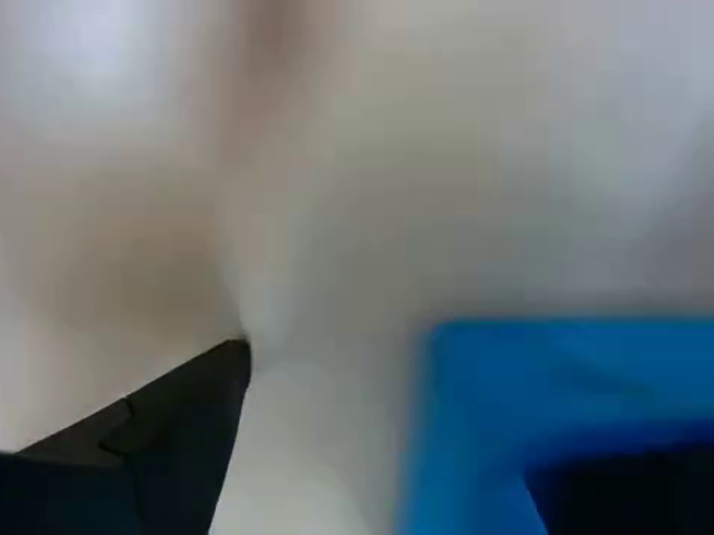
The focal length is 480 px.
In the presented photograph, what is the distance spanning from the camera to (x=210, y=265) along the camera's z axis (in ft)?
0.303

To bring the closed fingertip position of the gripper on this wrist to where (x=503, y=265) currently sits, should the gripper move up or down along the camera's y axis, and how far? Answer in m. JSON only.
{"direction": "up", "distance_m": 0.021}

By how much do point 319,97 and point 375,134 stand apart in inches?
0.49

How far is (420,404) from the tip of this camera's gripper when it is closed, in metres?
0.019

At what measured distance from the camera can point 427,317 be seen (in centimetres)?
10.6

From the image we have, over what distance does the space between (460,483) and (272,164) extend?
94 mm

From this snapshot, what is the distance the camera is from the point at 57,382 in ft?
0.311

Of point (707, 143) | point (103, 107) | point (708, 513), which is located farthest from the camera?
point (707, 143)

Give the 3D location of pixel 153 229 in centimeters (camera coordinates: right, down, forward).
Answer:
(-3.8, -0.7, 8.8)

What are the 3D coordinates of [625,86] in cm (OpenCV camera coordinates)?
(5.1, -3.4, 9.6)

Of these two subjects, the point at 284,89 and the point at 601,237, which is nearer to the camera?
the point at 284,89

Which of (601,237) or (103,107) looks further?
(601,237)

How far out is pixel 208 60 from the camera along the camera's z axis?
0.079 m

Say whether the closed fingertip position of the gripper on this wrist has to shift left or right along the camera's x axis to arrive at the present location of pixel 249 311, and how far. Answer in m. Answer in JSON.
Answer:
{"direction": "left", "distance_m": 0.023}

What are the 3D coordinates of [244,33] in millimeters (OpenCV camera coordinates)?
(-19, -39, 79)

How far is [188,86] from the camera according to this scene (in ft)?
0.263

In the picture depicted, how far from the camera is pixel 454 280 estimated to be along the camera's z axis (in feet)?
0.342

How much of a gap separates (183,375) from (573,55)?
0.298ft

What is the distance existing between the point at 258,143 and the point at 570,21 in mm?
60

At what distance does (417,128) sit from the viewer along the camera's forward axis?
91 mm

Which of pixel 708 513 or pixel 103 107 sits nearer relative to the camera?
pixel 708 513

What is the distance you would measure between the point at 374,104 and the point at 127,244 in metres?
0.053

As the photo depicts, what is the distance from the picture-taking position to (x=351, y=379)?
109 mm

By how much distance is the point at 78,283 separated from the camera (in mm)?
88

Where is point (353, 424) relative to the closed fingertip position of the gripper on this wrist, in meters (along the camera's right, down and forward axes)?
(-0.002, 0.017, 0.004)

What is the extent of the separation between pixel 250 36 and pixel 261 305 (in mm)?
50

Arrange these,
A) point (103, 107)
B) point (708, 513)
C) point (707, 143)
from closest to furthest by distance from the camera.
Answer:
1. point (708, 513)
2. point (103, 107)
3. point (707, 143)
